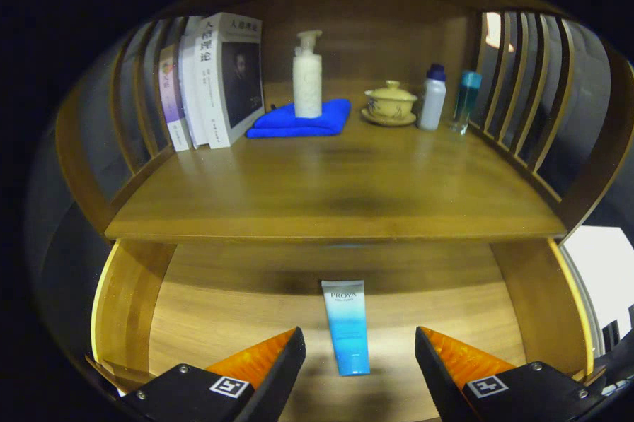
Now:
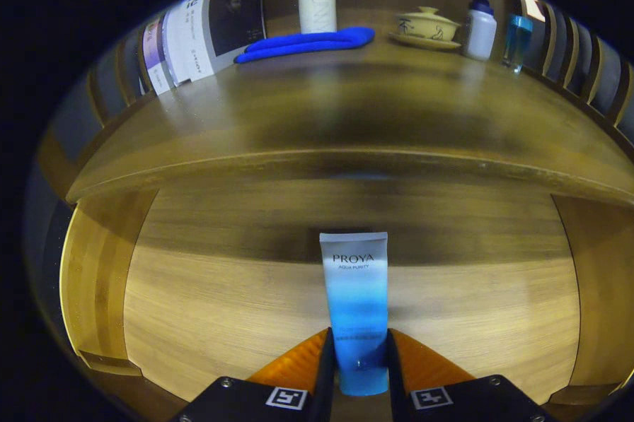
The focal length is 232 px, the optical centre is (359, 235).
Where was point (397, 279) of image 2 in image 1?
[369, 304]
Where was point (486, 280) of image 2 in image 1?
[430, 302]
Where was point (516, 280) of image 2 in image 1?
[455, 300]
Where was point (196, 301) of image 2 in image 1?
[225, 323]
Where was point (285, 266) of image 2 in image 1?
[293, 298]
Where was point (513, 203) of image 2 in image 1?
[452, 247]
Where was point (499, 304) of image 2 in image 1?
[443, 317]
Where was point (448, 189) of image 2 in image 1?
[402, 242]
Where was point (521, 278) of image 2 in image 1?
[458, 298]
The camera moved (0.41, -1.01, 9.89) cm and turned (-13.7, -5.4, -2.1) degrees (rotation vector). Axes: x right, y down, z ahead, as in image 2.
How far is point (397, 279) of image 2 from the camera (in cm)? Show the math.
In image 1: (369, 304)
Lens distortion: too large to triangulate
Depth by eye ≈ 17.2 cm
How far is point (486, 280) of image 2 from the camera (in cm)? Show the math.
In image 1: (430, 302)
Lens distortion: too large to triangulate
Depth by eye ≈ 17.0 cm
